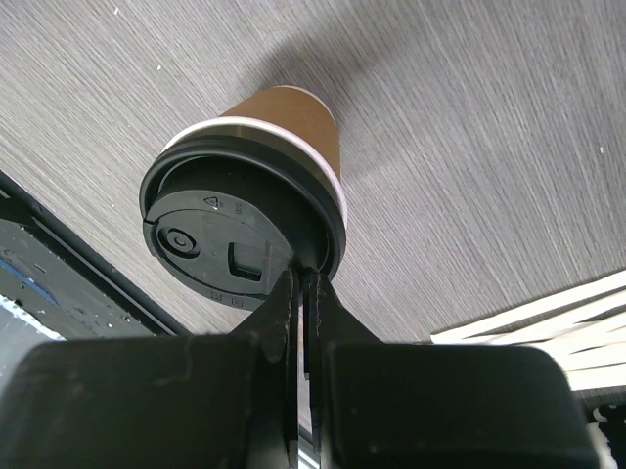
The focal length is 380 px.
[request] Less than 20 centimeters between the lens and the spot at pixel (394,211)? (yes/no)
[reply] No
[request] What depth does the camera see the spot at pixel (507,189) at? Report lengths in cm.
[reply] 24.5 centimeters
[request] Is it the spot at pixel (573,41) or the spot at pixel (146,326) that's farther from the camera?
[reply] The spot at pixel (146,326)
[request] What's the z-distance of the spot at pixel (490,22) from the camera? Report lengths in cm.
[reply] 19.2 centimeters
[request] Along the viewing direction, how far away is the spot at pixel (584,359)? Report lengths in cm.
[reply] 31.3 centimeters
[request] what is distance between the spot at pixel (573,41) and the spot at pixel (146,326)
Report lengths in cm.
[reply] 41.8 centimeters
